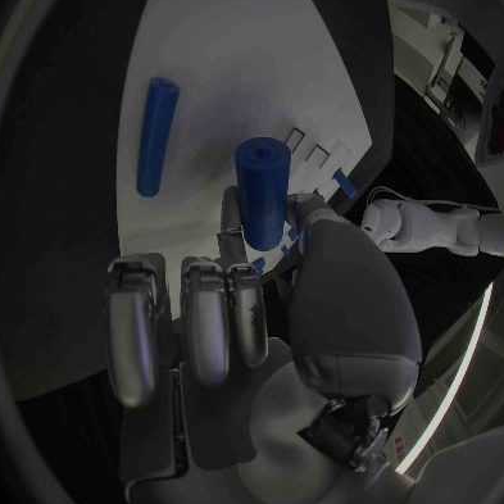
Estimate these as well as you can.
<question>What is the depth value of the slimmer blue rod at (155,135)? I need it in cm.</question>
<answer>6</answer>
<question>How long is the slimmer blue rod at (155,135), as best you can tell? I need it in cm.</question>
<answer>5</answer>
